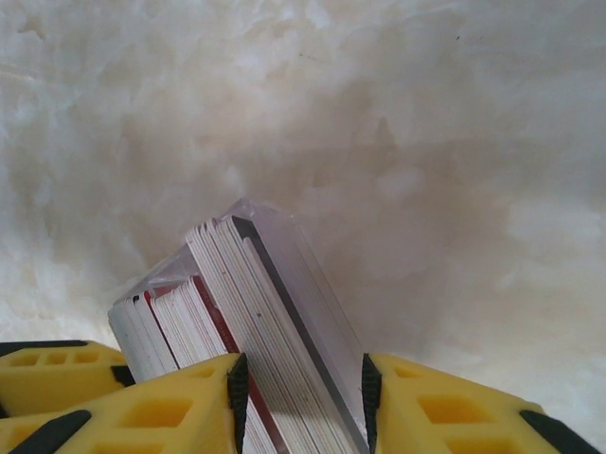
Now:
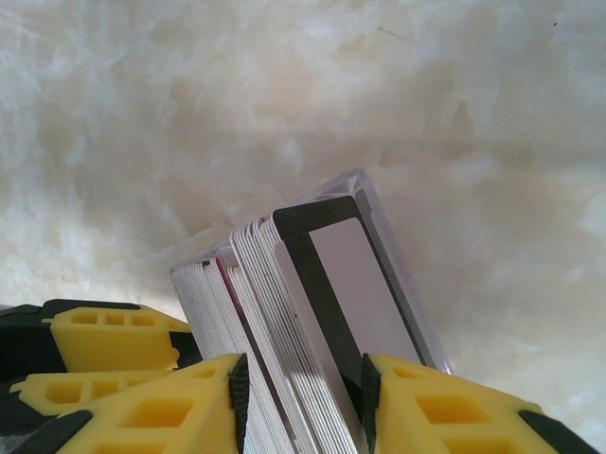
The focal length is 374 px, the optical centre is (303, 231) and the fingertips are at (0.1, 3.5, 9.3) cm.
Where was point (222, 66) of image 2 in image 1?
[164, 102]
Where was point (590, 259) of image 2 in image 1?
[518, 264]
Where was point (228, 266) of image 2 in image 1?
[154, 298]
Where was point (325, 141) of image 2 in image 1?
[262, 166]
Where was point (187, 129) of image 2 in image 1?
[139, 164]
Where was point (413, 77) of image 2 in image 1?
[335, 98]
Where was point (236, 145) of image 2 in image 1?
[182, 176]
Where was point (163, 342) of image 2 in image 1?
[106, 378]
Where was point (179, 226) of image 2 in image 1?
[139, 258]
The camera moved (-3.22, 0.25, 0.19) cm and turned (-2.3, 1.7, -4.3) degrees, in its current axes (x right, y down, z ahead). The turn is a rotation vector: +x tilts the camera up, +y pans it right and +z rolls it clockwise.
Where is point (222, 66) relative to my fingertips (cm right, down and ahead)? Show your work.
Same point in image 1: (164, 102)
Lens distortion: small
Corrected for the turn = (164, 102) rotated by (2.3, -1.7, 4.3) degrees = (160, 73)
Parallax in x = 160 − 222 = -62 px
Pixels from centre = 160 − 303 = -143 px
Depth = (focal length × move right − pixels from centre × move ahead) ÷ parallax = (374 × (-3.22) − (-143) × 0.19) ÷ (-62) = (-1204.28 − (-27.17)) ÷ (-62) = -1177.11 ÷ (-62) = 19.0 cm
Right of the camera = (x − centre x) × depth ÷ focal length = (222 − 303) × 19.0 ÷ 374 = -4.1 cm
Down from the camera = (y − centre y) × depth ÷ focal length = (66 − 231) × 19.0 ÷ 374 = -8.4 cm
From the fingertips = (right, down, depth) − fingertips = (-4.1, -8.4, 19.0) − (0.1, 3.5, 9.3) = (-4.2, -11.9, 9.7) cm
Between the fingers? no
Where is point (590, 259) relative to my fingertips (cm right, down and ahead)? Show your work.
Same point in image 1: (518, 264)
Lens distortion: small
Corrected for the turn = (518, 264) rotated by (2.3, -1.7, 4.3) degrees = (500, 264)
Parallax in x = 500 − 590 = -90 px
Pixels from centre = 500 − 303 = 197 px
Depth = (focal length × move right − pixels from centre × move ahead) ÷ parallax = (374 × (-3.22) − 197 × 0.19) ÷ (-90) = (-1204.28 − 37.43) ÷ (-90) = -1241.71 ÷ (-90) = 13.8 cm
Right of the camera ≈ 10.8 cm
Down from the camera ≈ 1.1 cm
From the fingertips = (right, down, depth) − fingertips = (10.8, 1.1, 13.8) − (0.1, 3.5, 9.3) = (10.7, -2.4, 4.5) cm
Between the fingers? no
